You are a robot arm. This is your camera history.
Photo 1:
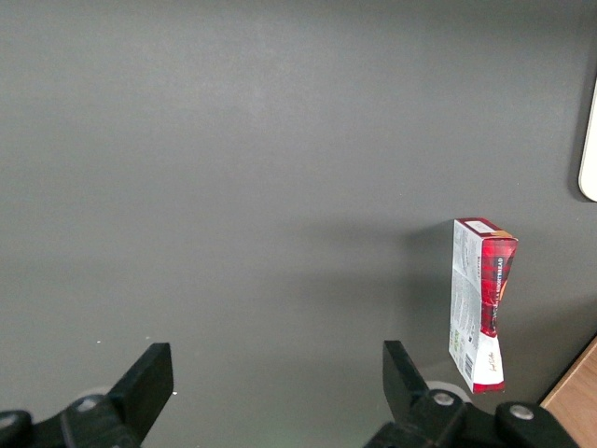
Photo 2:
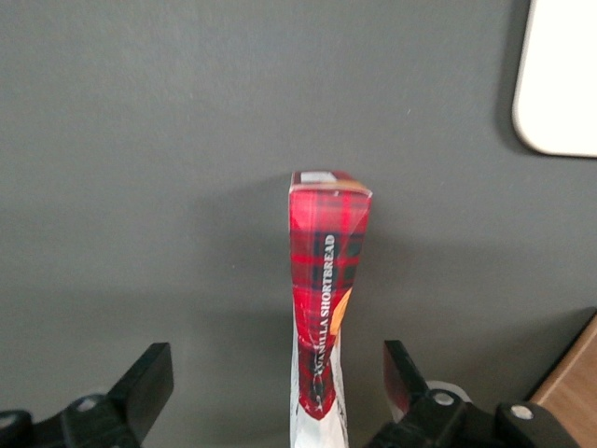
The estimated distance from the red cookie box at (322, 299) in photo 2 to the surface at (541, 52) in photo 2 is 0.242m.
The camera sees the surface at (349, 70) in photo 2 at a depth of 0.257m.
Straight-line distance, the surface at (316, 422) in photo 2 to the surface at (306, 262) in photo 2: 0.089m.
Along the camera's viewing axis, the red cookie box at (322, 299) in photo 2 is 0.178m out.
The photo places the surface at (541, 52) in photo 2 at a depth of 0.258m.
